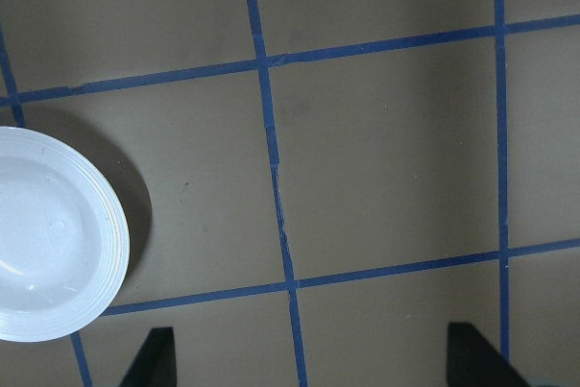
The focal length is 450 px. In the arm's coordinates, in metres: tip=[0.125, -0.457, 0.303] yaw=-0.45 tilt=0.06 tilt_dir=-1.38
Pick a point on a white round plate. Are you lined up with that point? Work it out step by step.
White round plate: pixel (34, 232)
Spot straight below the gripper: (275, 182)
Error right in the picture ≈ -0.251 m
Error up in the picture ≈ -0.044 m
Picture right, in the arm's axes = (cos(yaw), sin(yaw)) = (cos(-0.45), sin(-0.45)) = (0.900, -0.435)
Picture up, in the arm's axes = (-sin(yaw), cos(yaw)) = (0.435, 0.900)
Move = error right × picture right + error up × picture up = -0.251 × (0.900, -0.435) + (-0.044) × (0.435, 0.900) = (-0.245, 0.070) m
New position = tip + move = (0.125, -0.457) + (-0.245, 0.070) = (-0.120, -0.387) m
Length of the move = √((-0.245)² + 0.070²) = 0.255 m
Lined up (within 0.02 m)? 0.255 ≥ 0.02, so no
